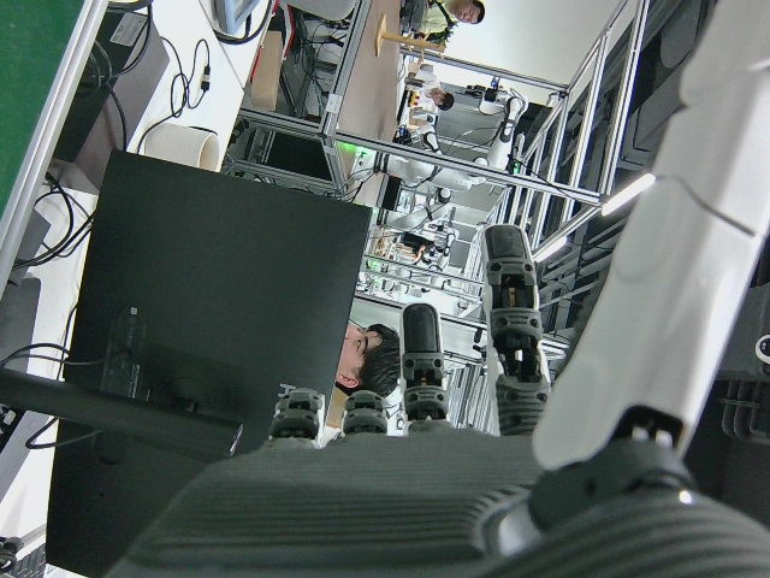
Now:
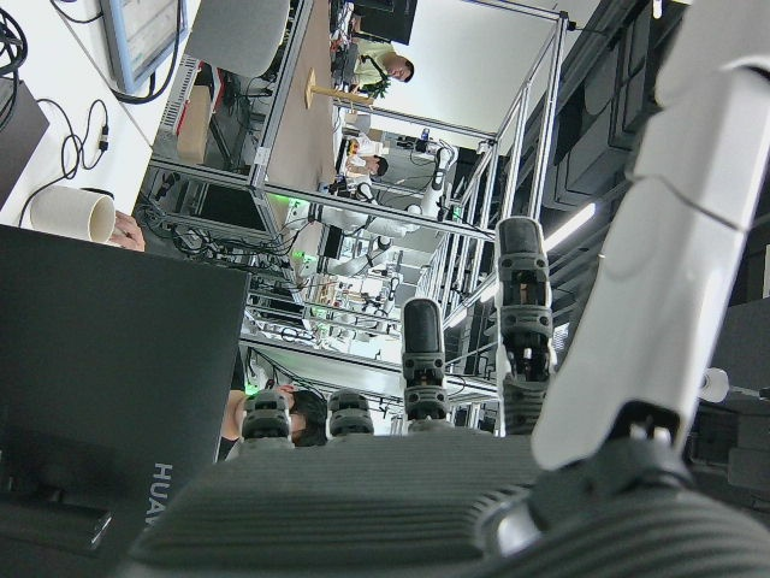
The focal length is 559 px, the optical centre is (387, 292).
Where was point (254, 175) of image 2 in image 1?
[325, 122]
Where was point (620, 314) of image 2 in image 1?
on the gripper
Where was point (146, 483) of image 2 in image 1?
[270, 401]
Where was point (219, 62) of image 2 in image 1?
[305, 4]
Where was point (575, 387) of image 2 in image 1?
on the gripper
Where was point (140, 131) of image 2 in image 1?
[234, 73]
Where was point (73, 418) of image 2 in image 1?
[205, 338]
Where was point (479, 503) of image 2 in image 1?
on the gripper
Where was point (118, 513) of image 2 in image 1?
[244, 427]
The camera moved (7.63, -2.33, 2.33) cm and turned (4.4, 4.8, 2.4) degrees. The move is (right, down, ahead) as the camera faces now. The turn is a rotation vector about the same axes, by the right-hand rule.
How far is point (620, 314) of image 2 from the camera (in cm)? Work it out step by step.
Same point in image 1: it moves with the camera, so can't triangulate
Estimated depth ~ 8.1 cm
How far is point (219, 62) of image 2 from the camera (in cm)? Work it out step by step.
Same point in image 1: (305, 4)
Lens distortion: small
Corrected for the turn = (305, 4) rotated by (-4.4, -4.8, -2.4) degrees = (249, 57)
Disparity in x = 249 - 219 = 30 px
Pixels from centre = 249 - 387 = -138 px
Depth = (focal length * move right - pixels from centre * move ahead) / disparity = (559 * 7.63 - (-138) * 2.33) / 30 = (4265.17 - (-321.54)) / 30 = 4586.71 / 30 = 152.9 cm
